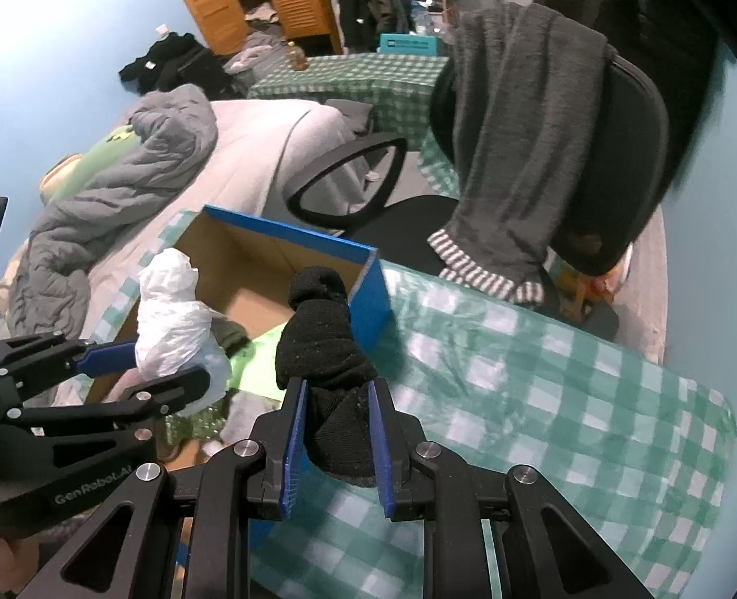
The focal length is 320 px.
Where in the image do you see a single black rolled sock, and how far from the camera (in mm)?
(328,356), 122 mm

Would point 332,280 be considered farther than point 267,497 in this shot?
Yes

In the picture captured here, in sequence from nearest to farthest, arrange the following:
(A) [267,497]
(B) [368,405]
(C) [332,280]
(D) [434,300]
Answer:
(A) [267,497], (B) [368,405], (C) [332,280], (D) [434,300]

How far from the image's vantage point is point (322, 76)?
1.397 m

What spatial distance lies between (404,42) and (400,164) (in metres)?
1.416

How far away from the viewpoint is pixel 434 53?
142.2cm

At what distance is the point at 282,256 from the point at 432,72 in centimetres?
141.9

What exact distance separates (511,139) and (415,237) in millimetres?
289

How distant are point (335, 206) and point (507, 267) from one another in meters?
0.853

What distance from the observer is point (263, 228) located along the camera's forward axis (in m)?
0.306

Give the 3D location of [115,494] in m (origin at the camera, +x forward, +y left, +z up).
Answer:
(0.047, 0.057, -0.045)

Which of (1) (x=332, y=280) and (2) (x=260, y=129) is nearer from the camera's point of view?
(1) (x=332, y=280)

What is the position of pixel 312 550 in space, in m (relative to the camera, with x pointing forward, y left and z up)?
(0.243, 0.048, -0.245)

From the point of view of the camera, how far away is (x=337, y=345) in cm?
12.6

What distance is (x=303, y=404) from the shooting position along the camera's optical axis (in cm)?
10.1

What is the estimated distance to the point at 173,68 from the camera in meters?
1.238

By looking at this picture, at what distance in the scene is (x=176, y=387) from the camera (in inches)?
5.20

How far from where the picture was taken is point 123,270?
33.69 inches
